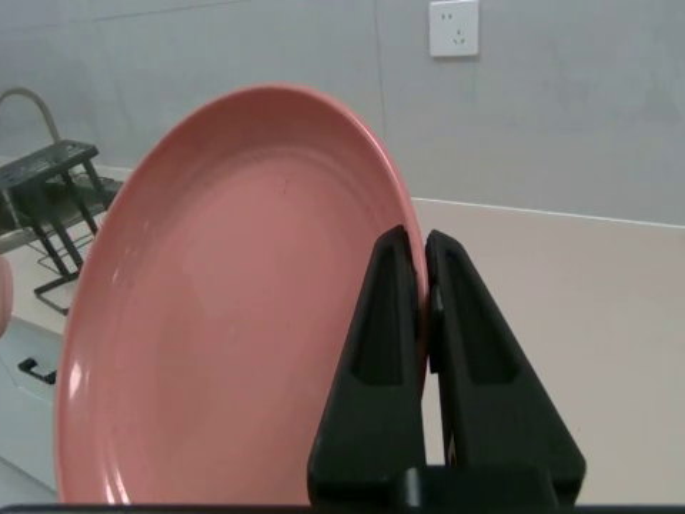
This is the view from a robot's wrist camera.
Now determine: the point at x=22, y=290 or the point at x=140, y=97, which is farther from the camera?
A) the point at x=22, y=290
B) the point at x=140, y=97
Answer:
B
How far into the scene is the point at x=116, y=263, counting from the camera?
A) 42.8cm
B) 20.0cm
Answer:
B
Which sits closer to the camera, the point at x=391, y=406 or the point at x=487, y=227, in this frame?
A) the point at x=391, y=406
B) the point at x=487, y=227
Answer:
A
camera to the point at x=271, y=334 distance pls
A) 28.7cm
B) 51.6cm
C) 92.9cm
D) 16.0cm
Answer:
D
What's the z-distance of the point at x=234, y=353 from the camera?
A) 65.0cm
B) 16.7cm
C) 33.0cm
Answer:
B
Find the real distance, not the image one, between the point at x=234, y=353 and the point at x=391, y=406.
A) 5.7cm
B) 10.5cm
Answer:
B
